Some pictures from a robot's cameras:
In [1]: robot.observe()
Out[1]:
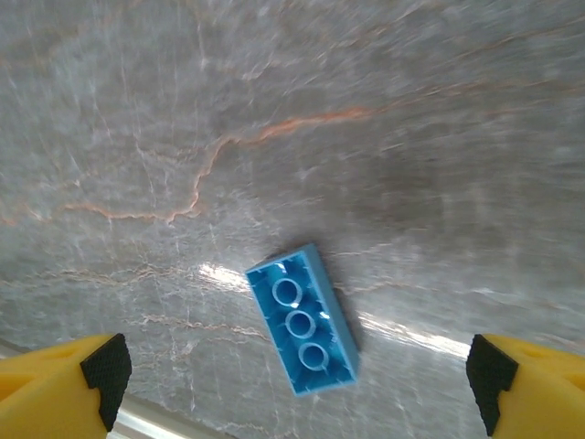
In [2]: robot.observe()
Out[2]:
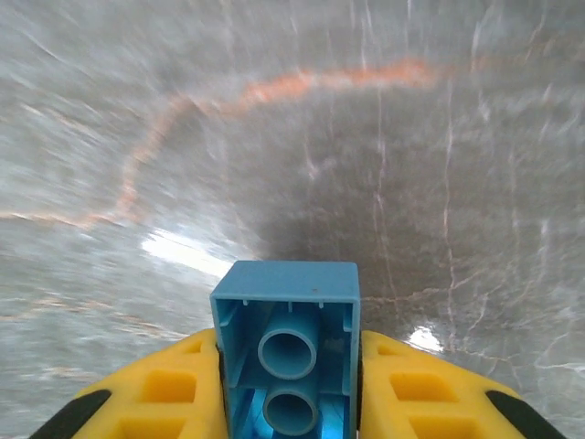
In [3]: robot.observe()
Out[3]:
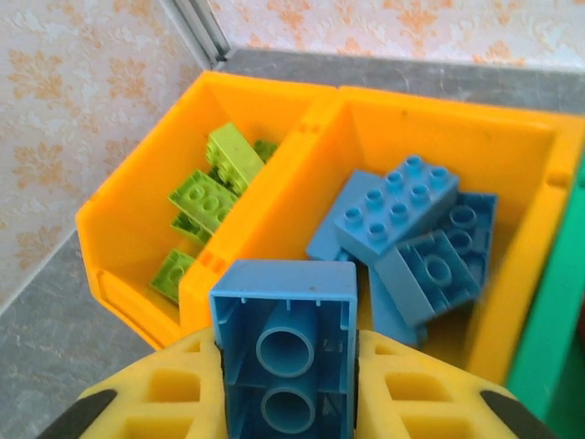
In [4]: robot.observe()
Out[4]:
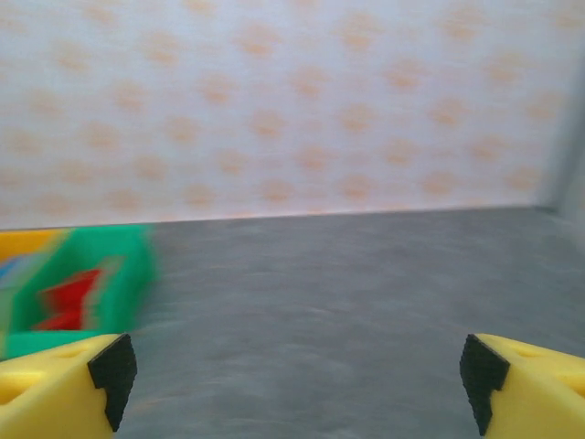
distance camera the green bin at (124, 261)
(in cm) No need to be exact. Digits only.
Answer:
44
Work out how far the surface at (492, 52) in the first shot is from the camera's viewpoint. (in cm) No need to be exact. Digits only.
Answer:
15
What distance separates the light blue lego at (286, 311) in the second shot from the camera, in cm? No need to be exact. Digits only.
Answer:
8
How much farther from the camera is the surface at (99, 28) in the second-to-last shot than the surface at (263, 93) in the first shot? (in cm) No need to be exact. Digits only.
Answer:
21
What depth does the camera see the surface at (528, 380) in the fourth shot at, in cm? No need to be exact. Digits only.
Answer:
7
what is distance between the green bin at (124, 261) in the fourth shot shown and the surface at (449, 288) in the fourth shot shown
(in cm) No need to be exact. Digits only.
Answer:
41
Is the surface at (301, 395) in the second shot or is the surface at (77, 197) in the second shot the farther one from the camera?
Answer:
surface at (77, 197) in the second shot
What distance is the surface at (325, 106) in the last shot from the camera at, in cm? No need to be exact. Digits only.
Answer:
56
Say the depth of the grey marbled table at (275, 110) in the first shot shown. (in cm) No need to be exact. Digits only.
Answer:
18
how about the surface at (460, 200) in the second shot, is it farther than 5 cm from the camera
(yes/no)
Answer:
yes
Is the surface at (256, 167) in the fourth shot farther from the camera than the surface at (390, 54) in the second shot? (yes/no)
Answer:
yes
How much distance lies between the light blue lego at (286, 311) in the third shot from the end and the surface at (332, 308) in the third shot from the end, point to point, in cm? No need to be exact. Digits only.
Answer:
1
